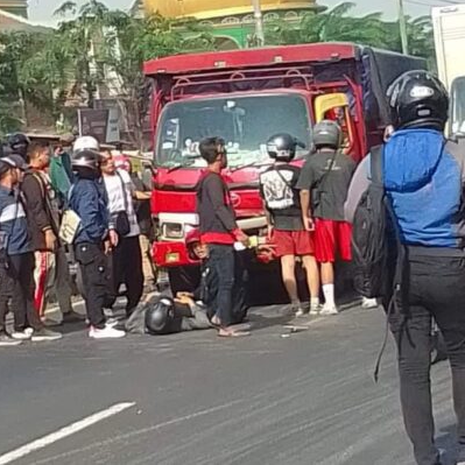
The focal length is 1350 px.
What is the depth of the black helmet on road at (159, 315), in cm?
1210.2
